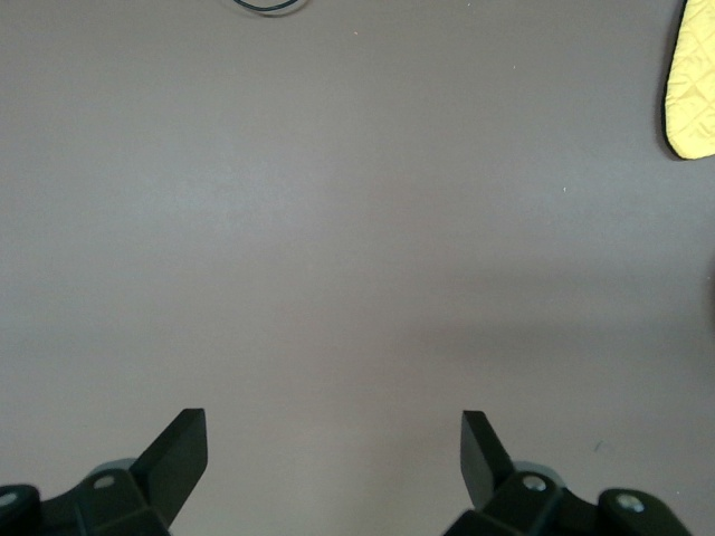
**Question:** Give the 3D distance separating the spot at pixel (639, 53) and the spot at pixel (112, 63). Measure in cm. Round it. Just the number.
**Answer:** 72

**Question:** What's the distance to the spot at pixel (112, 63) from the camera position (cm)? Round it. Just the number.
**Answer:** 59

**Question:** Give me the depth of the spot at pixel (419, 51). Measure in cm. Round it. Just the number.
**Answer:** 58

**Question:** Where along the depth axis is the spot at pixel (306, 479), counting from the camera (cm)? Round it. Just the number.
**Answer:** 64

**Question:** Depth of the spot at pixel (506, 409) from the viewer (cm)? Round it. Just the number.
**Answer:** 63

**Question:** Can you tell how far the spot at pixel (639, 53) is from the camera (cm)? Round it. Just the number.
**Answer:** 58

